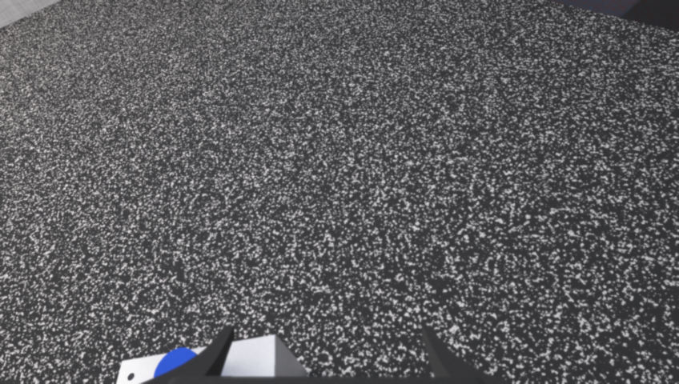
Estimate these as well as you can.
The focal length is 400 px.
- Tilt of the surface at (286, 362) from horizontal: 90 deg
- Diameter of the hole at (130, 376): 4 millimetres
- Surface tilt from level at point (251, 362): 0 deg
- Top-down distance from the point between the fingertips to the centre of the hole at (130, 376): 124 millimetres
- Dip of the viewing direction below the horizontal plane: 49 deg
